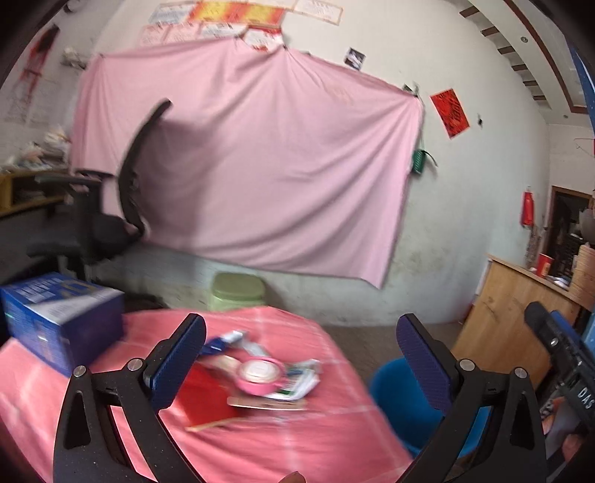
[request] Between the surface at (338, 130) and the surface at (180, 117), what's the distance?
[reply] approx 759 mm
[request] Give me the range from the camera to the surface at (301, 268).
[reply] Close to 1154 mm.
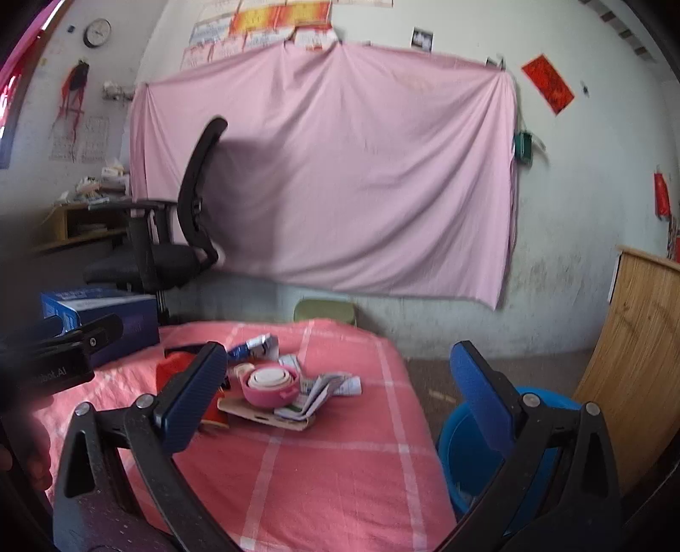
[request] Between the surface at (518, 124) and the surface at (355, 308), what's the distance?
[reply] approx 1203 mm
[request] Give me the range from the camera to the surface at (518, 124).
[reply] Close to 872 mm.
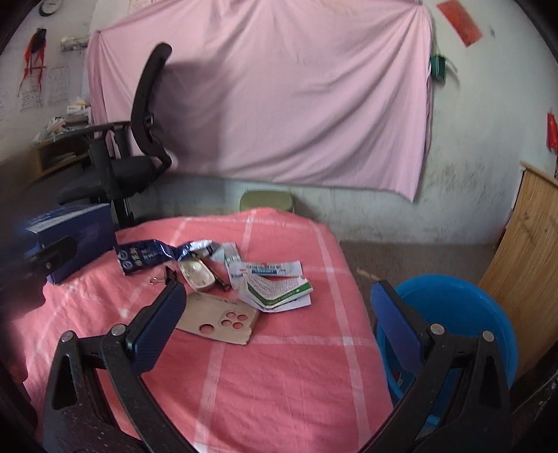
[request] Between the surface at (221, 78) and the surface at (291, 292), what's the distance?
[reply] approx 988 mm
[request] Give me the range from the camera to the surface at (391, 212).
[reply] Close to 1108 mm.
